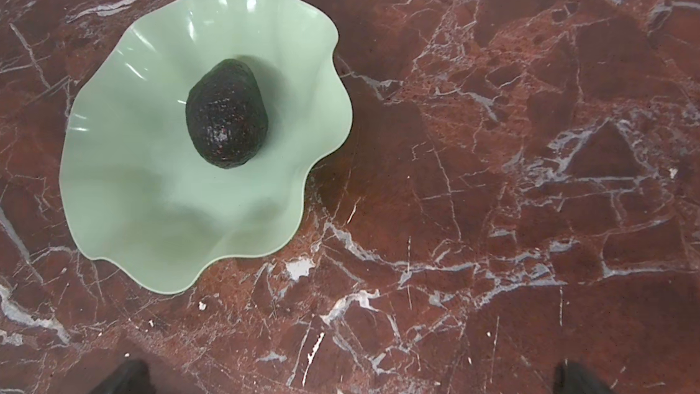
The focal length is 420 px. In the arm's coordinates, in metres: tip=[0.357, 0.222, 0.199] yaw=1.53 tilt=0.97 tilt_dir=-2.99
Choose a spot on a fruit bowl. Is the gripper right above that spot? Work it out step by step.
Fruit bowl: pixel (159, 211)
Where the gripper would land: (427, 374)
Gap right in the picture ~ -0.196 m
Gap up in the picture ~ 0.109 m
Picture right, in the arm's axes = (cos(yaw), sin(yaw)) = (cos(1.53), sin(1.53)) = (0.041, 0.999)
Picture up, in the arm's axes = (-sin(yaw), cos(yaw)) = (-0.999, 0.041)
Move = gap right * picture right + gap up * picture up = -0.196 * (0.041, 0.999) + 0.109 * (-0.999, 0.041) = (-0.117, -0.191) m
Target = tip + move = (0.357, 0.222) + (-0.117, -0.191) = (0.240, 0.031) m
Distance to move = sqrt((-0.117)**2 + (-0.191)**2) = 0.224 m
Lined up (within 0.02 m)? 0.224 >= 0.02, so no
